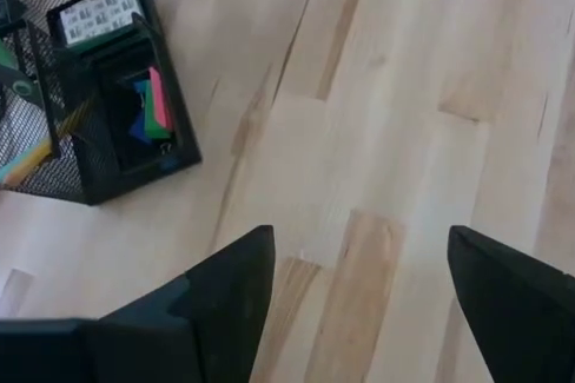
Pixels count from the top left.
**Question:** Estimate the gripper-frame move that brings the fingertips to the green-white patterned block at (98,12). Give it in mm. A rough figure will do. Count right and down and forward as positive.
**Answer:** (-233, -69, 297)

**Question:** distance from fingertips to the pencil at (30,159) (mm)? A rough figure will do.
**Answer:** 243

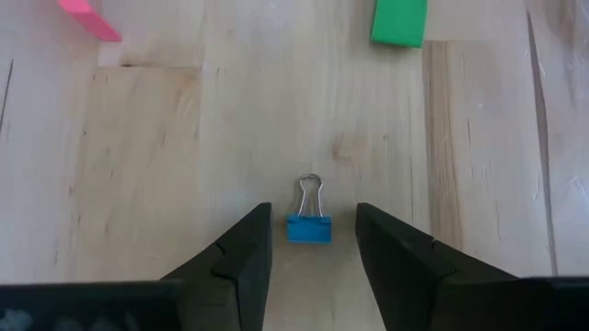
**Question:** Estimate the gripper-frame move that brings the fingertips to the blue binder clip at (309,225). Give it in mm. A rough figure will do. Use signs: + is right and down and forward.
**Answer:** (-5, 1, -6)

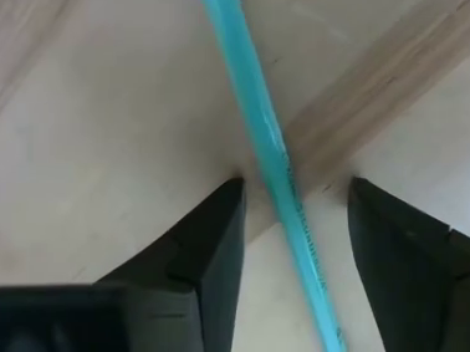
**Question:** Estimate the gripper-frame move that brings the fingertips to the teal pen. Give it in mm. A rough figure will do. Use signs: + is right and down and forward.
**Answer:** (-15, -22, 0)

